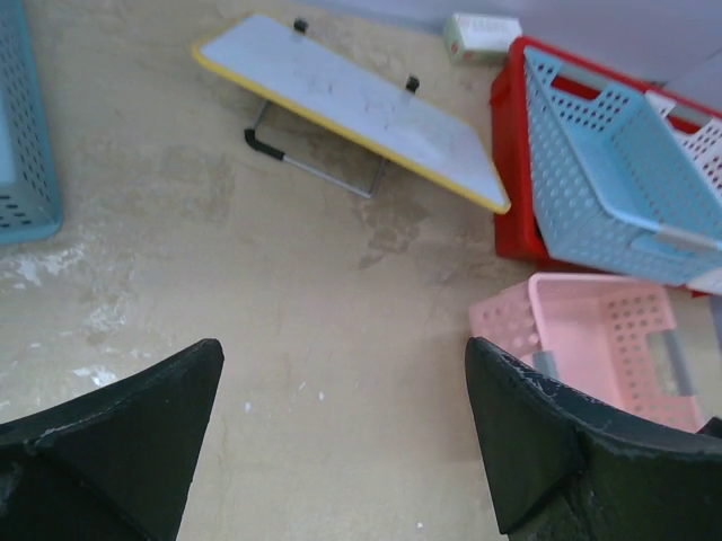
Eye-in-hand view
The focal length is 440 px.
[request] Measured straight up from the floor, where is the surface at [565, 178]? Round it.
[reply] ~13 cm
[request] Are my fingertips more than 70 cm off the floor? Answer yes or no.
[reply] no
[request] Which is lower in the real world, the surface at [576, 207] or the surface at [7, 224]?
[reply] the surface at [7, 224]
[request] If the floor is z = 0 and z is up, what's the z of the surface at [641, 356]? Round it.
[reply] ~6 cm
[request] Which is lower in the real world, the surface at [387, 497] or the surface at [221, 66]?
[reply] the surface at [387, 497]
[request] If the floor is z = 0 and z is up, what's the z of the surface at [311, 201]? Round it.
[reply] ~0 cm
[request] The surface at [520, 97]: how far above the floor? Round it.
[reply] ~8 cm
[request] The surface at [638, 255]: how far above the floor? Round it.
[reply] ~14 cm
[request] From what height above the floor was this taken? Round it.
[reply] ~44 cm
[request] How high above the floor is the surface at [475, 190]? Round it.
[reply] ~14 cm
